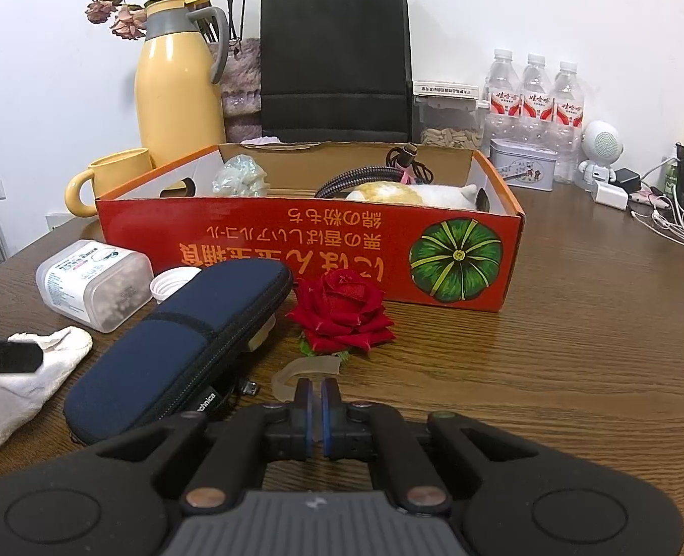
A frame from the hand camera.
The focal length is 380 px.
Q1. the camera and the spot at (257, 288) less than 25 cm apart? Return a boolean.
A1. true

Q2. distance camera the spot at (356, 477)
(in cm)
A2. 14.0 cm

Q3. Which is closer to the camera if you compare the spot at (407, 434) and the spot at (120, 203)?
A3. the spot at (407, 434)

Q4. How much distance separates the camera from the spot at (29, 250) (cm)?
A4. 37.0 cm

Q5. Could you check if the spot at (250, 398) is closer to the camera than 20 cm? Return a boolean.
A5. true

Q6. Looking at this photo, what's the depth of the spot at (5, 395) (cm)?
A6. 13.3 cm

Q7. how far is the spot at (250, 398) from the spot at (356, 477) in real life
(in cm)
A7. 6.2 cm

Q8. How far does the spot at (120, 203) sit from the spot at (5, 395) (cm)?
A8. 17.1 cm

